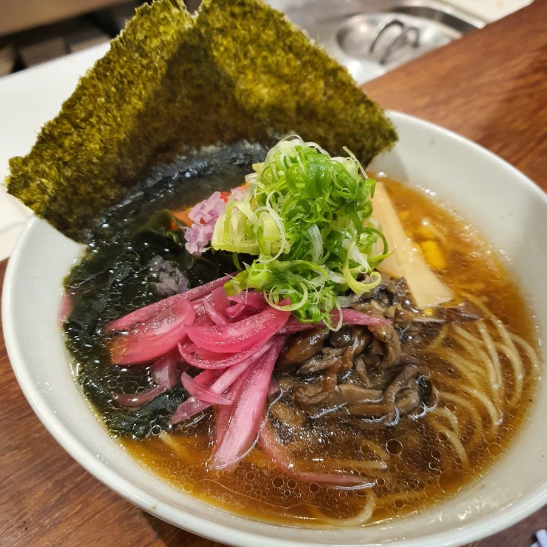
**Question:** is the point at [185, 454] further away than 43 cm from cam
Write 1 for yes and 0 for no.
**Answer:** 0

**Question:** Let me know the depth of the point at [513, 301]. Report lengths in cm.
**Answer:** approximately 28.6 cm

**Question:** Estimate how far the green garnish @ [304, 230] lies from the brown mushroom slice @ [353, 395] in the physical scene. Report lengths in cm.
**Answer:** approximately 5.8 cm

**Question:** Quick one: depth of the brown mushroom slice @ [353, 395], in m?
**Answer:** approximately 0.250 m

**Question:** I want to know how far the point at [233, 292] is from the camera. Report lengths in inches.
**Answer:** approximately 9.9 in

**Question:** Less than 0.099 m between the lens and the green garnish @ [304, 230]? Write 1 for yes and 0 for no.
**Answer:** 0

